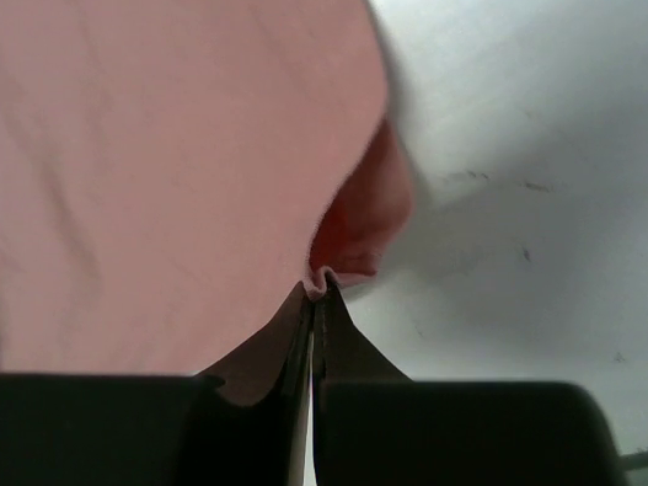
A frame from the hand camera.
For this image, determine the depth of pixel (22, 289).
Answer: 10 inches
what is distance of pixel (399, 214) to the camera
Answer: 7 inches
Quick one: depth of pixel (142, 12)?
Answer: 6 inches
Which is the closer of the two, pixel (98, 161) or pixel (375, 76)?
Answer: pixel (375, 76)
Checking: how far is pixel (267, 26) from my camera right now?
Answer: 6 inches
